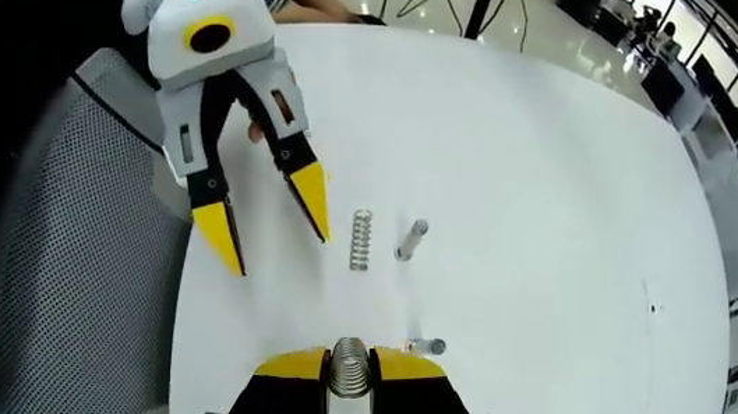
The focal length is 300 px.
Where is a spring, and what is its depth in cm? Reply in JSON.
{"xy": [360, 246], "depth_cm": 25.7}
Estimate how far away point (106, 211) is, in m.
0.194
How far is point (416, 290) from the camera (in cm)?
24.2
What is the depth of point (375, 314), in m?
0.233
